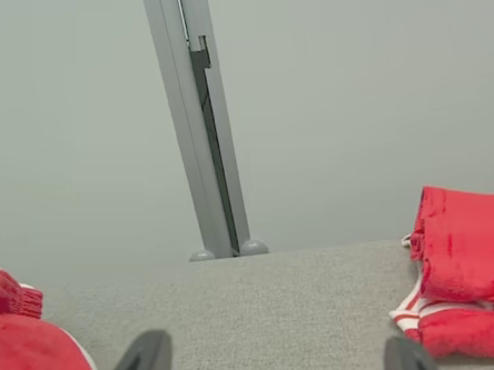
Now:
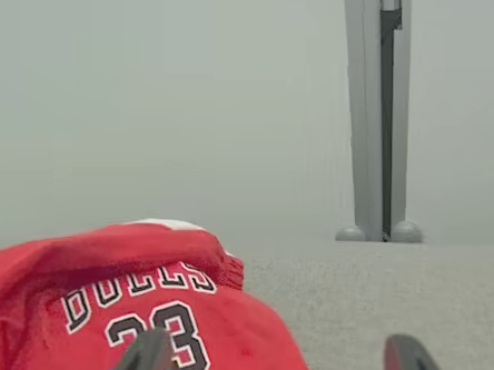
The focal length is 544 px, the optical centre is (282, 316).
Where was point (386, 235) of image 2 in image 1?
[236, 254]
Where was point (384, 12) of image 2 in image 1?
[193, 53]
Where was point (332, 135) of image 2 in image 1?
[166, 168]
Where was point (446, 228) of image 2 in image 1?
[290, 239]
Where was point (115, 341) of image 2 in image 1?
out of view
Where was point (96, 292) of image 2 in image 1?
out of view
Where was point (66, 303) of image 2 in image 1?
out of view
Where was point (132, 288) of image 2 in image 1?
out of view
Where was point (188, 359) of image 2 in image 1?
out of view
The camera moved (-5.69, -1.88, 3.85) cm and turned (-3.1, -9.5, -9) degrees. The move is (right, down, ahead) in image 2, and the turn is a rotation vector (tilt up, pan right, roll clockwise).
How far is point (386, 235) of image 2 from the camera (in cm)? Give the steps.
Same point in image 1: (236, 254)
Lens distortion: small
Corrected for the turn = (236, 254) rotated by (3.1, 9.5, 9) degrees = (339, 225)
Disparity in x = 339 − 386 = -47 px
Pixels from centre = 339 − 282 = 57 px
Depth = (focal length × move right − pixels from centre × move ahead) ÷ disparity = (544 × (-5.69) − 57 × 3.85) ÷ (-47) = (-3095.36 − 219.45) ÷ (-47) = -3314.81 ÷ (-47) = 70.5 cm
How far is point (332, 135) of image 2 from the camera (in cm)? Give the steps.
Same point in image 1: (166, 168)
Lens distortion: small
Corrected for the turn = (166, 168) rotated by (3.1, 9.5, 9) degrees = (283, 130)
Disparity in x = 283 − 332 = -49 px
Pixels from centre = 283 − 282 = 1 px
Depth = (focal length × move right − pixels from centre × move ahead) ÷ disparity = (544 × (-5.69) − 1 × 3.85) ÷ (-49) = (-3095.36 − 3.85) ÷ (-49) = -3099.21 ÷ (-49) = 63.2 cm
